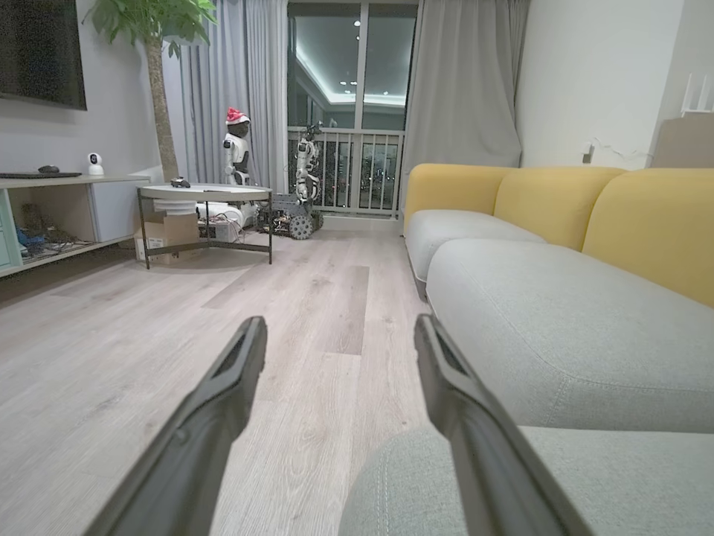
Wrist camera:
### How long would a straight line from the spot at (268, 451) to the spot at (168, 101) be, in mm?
around 3016 millimeters

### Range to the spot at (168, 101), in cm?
around 291 centimeters

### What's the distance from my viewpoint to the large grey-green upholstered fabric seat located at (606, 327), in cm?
around 70 centimeters

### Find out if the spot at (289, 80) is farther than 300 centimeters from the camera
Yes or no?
yes

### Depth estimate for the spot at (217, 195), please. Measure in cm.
around 211 centimeters

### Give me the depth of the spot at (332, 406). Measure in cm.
around 100 centimeters

